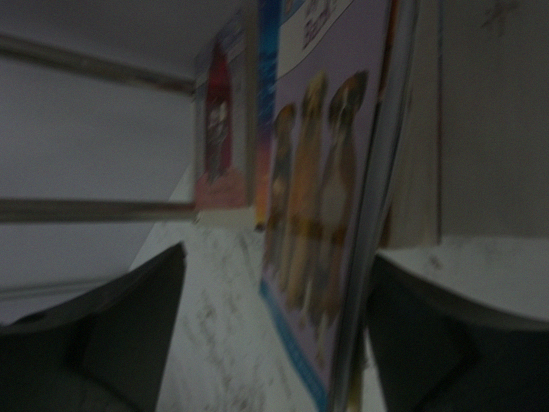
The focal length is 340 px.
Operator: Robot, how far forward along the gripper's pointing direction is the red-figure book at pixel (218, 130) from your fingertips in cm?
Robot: Moving straight along its axis, the tool tip reaches the level of the red-figure book at pixel (218, 130) after 22.5 centimeters.
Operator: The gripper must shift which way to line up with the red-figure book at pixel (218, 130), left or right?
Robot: To reach the red-figure book at pixel (218, 130), the hand has to go left.
